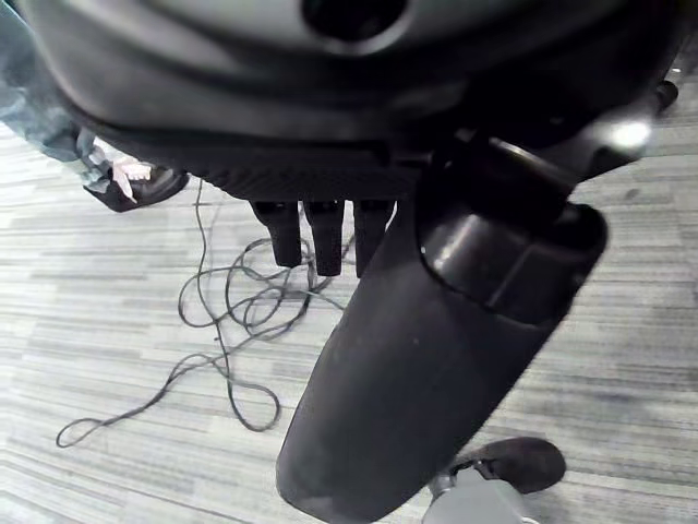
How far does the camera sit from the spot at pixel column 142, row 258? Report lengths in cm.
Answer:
83.5 cm.
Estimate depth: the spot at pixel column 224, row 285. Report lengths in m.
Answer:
0.752 m.
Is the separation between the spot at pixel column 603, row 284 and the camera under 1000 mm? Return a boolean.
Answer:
True
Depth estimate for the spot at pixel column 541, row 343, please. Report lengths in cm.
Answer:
6.0 cm.
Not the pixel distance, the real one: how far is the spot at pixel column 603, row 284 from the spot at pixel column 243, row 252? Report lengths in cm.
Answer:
73.0 cm.
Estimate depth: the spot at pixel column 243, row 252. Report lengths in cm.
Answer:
77.6 cm.
